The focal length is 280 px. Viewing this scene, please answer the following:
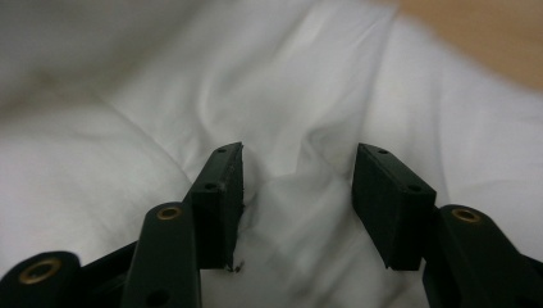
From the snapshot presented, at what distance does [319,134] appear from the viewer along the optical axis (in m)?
0.122

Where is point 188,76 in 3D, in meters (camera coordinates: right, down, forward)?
(-0.044, -0.042, 0.150)

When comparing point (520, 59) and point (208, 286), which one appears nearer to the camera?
point (208, 286)

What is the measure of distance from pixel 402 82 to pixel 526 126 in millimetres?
63

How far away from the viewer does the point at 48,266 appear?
5.6 centimetres

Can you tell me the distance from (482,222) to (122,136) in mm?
140

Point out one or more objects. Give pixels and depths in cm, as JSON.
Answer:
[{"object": "cloth", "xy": [306, 96], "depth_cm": 13.9}]

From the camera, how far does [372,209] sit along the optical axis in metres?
0.085

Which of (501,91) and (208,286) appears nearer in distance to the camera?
(208,286)

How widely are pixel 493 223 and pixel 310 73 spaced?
0.109 metres

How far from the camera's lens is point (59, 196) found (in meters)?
0.109

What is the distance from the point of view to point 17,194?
0.112 m

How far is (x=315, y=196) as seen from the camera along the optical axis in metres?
0.098

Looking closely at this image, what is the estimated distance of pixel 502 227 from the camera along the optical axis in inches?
4.65

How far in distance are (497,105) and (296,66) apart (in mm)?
109

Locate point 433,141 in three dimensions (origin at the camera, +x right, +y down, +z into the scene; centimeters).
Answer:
(8.2, -0.6, 13.9)

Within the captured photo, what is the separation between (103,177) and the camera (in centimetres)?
11.6

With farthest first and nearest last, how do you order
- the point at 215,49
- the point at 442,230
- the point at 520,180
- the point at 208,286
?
the point at 215,49
the point at 520,180
the point at 208,286
the point at 442,230
